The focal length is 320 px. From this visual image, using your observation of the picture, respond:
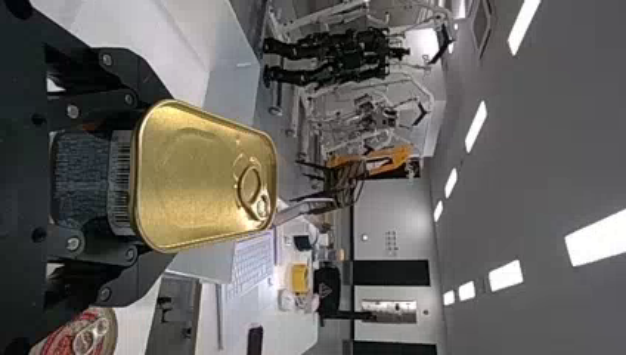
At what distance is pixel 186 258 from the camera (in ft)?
1.268

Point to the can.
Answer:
[204, 178]
